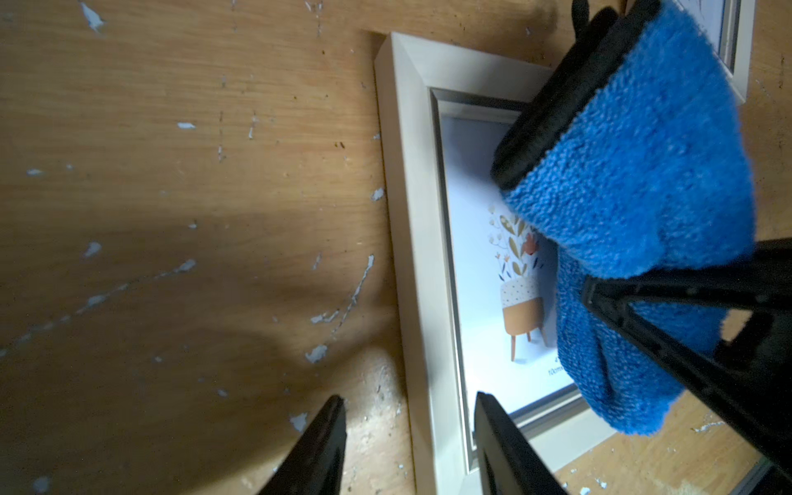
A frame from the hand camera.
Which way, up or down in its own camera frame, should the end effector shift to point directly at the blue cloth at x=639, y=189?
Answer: Up, toward the blue cloth.
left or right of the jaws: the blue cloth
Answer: Right, that's it.
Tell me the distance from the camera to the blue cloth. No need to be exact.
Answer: About 3 inches.
